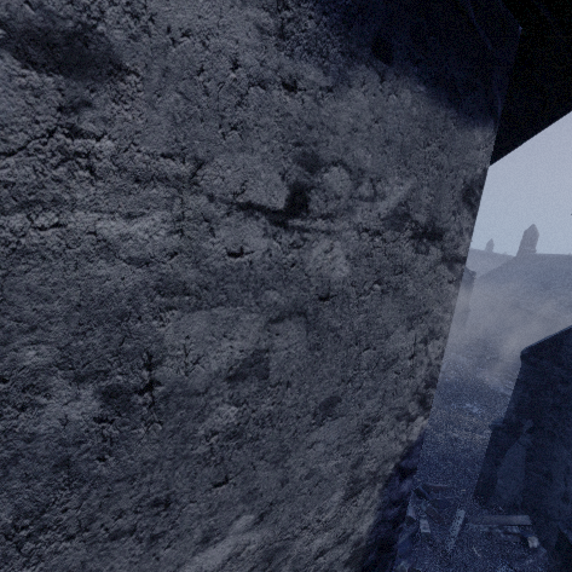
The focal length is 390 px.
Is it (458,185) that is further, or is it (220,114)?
(458,185)

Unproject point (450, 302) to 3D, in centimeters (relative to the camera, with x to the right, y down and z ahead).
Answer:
(123, 13, 278)

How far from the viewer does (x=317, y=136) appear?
1736 millimetres

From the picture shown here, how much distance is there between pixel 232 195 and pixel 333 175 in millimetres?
548

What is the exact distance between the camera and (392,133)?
2023 mm

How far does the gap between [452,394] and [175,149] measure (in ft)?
56.9

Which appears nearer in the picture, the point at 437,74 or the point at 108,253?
the point at 108,253

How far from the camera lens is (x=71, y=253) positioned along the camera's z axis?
4.17 ft

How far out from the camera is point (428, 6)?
1981 millimetres

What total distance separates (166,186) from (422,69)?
1574mm

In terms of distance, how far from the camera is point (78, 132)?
1.21 metres

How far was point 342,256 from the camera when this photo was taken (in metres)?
2.00

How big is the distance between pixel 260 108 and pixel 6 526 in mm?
1705

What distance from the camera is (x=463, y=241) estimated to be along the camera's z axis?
2710 mm

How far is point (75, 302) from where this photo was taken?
4.29 feet

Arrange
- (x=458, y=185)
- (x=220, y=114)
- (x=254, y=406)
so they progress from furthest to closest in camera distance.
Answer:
(x=458, y=185), (x=254, y=406), (x=220, y=114)

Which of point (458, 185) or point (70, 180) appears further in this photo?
point (458, 185)

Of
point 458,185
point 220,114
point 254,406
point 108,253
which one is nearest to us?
point 108,253

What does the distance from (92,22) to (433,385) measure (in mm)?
2860

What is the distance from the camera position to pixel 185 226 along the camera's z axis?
57.8 inches

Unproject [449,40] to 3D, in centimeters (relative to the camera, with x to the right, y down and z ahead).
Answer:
(93, -139, 214)

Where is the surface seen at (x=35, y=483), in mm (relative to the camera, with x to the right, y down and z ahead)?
(-827, 658, 1357)

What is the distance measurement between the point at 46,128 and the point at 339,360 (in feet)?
5.41
